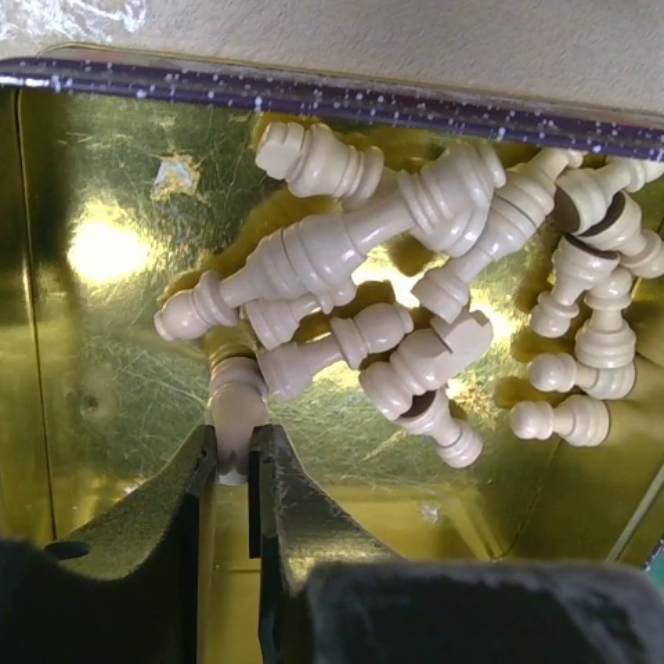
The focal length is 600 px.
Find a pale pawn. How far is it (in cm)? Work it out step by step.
Location: (367, 332)
Edges: (265, 380), (409, 314)
Size in the image = √((409 − 265)² + (380 − 314)²) = 158 px
Physical size ≈ 4.2 cm
Depth = focal length × physical size ÷ size in the image = 600 × 4.2 ÷ 158 = 15.9 cm
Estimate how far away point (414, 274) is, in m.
0.16
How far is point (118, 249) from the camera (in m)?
0.15
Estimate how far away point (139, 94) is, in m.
0.09
